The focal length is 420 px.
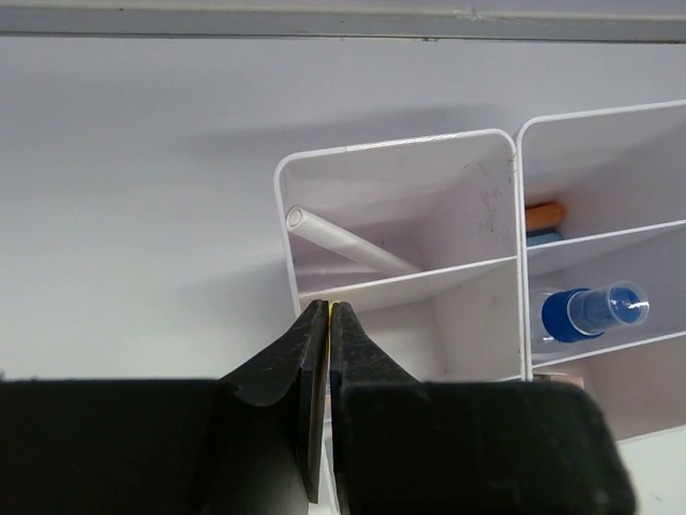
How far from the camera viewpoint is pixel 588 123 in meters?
0.17

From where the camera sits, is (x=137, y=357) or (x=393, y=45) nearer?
(x=137, y=357)

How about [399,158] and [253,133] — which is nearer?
[399,158]

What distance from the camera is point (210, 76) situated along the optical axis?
30.4 centimetres

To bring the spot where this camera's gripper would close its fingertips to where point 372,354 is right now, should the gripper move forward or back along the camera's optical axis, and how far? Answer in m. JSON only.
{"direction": "back", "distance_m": 0.055}

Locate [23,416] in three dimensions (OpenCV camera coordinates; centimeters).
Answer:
(-2.6, 1.2, 3.3)

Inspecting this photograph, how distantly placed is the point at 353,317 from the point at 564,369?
8.51 inches

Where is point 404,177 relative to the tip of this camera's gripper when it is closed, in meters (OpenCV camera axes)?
(0.032, -0.054, 0.037)

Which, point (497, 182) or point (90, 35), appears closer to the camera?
point (497, 182)

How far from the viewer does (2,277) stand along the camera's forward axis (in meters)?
0.26

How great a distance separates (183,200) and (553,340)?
0.24m

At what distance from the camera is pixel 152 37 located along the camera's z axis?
1.028 feet

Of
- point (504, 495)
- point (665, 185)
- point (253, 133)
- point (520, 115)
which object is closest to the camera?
point (504, 495)

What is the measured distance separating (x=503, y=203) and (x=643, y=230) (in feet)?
0.21

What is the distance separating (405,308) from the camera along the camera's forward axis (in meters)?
0.28

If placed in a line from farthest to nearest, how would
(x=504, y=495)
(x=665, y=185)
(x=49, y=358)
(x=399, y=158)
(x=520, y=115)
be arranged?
(x=520, y=115)
(x=49, y=358)
(x=665, y=185)
(x=399, y=158)
(x=504, y=495)

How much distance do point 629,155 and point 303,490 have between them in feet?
0.74

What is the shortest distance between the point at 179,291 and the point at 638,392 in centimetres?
28.3

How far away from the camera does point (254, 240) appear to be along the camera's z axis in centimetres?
28.0

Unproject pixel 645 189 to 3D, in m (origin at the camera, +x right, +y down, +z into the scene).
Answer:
(0.156, -0.039, 0.216)

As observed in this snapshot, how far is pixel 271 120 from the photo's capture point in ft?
0.99

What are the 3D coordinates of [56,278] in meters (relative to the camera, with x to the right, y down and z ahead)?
(-0.182, 0.009, 0.260)

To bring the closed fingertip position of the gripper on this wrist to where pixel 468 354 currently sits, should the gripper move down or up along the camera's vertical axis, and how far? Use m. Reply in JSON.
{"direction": "down", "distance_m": 0.034}

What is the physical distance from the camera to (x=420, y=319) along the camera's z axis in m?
0.28

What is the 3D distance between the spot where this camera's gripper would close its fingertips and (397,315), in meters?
0.13

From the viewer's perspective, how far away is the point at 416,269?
0.26 meters

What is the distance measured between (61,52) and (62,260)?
6.02 inches
